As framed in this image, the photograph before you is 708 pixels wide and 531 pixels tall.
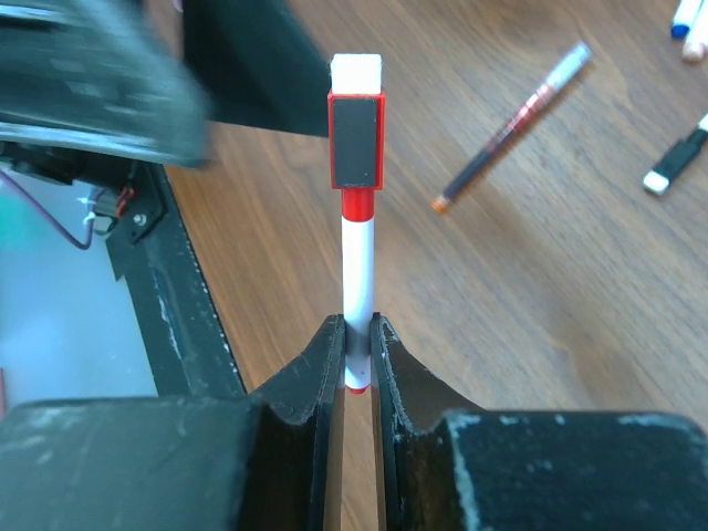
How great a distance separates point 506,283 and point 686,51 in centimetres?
17.2

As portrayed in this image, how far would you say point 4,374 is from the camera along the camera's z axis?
0.649 metres

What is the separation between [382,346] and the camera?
11.1 cm

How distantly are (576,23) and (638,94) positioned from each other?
0.069 meters

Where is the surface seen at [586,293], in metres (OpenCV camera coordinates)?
(0.140, 0.013, 0.270)

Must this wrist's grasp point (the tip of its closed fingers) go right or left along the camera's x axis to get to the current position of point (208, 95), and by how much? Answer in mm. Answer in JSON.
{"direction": "left", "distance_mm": 56}

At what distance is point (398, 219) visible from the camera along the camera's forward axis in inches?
13.61

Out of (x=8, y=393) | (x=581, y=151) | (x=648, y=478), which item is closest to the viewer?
(x=648, y=478)

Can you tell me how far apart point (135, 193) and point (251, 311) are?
24.4cm

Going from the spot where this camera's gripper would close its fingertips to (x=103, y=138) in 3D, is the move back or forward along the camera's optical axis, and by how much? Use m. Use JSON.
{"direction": "back", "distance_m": 0.064}

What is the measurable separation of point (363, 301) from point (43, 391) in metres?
0.648

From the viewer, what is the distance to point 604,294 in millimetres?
264

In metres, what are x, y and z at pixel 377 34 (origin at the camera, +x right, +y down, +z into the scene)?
(0.013, -0.210, 0.381)

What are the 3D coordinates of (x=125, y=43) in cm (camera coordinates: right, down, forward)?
(-4.3, -4.1, 7.8)

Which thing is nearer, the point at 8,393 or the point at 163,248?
the point at 163,248

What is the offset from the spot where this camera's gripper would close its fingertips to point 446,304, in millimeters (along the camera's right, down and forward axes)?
(62, 6, 167)

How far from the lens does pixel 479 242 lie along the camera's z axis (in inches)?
12.19

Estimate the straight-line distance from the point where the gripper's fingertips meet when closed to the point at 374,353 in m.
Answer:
0.038

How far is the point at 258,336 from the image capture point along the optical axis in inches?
16.02

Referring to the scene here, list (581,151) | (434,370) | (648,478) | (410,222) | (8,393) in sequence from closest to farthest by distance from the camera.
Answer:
(648,478)
(581,151)
(434,370)
(410,222)
(8,393)

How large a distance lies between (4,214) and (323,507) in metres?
0.905

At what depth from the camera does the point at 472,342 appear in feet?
0.993

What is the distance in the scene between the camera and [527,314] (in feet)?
0.939

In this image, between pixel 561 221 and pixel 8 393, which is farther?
pixel 8 393

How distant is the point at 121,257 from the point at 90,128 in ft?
1.671

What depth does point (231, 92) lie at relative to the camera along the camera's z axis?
156 mm

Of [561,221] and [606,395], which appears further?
[561,221]
